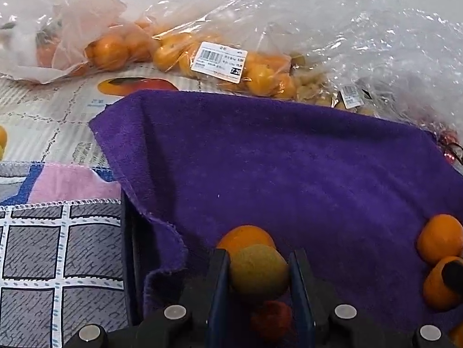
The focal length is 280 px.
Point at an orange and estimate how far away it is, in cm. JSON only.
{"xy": [243, 237], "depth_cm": 13.6}
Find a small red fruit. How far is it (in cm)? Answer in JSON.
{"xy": [271, 320], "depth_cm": 11.9}
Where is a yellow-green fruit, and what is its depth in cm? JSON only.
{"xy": [259, 274], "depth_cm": 11.0}
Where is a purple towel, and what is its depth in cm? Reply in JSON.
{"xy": [287, 170], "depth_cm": 22.5}
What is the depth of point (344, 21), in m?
0.299
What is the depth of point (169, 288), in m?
0.119
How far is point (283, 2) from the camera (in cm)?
27.8
